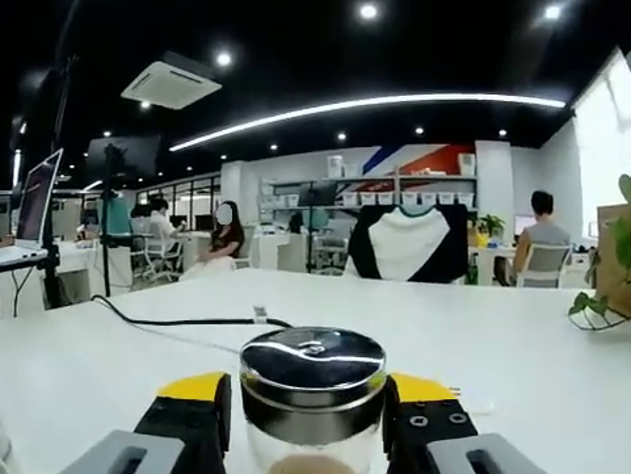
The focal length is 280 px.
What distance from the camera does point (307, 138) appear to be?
5.277 m

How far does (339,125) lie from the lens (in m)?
4.736

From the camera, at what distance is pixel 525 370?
0.231 meters

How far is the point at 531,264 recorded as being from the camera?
63.81 inches

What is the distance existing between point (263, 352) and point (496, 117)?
16.995 feet

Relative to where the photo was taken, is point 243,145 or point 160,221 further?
point 243,145

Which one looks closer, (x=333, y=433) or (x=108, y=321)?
(x=333, y=433)

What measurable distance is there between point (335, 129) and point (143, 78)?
11.642 ft

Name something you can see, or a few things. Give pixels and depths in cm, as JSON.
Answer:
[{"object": "white counter", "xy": [520, 370], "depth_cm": 23.4}]

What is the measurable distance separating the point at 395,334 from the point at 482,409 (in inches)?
8.30

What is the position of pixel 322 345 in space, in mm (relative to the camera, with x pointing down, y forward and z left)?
(40, 97, -3)

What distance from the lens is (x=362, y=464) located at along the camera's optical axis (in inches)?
3.09

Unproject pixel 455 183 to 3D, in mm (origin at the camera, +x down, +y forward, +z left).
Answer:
(-926, 4179, -2355)

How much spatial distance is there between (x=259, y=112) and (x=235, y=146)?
4.822 ft

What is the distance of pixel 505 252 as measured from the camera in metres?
1.902

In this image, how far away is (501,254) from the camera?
1.941m

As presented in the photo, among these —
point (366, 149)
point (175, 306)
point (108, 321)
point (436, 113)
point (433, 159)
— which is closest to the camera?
point (108, 321)

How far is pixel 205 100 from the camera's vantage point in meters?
3.493
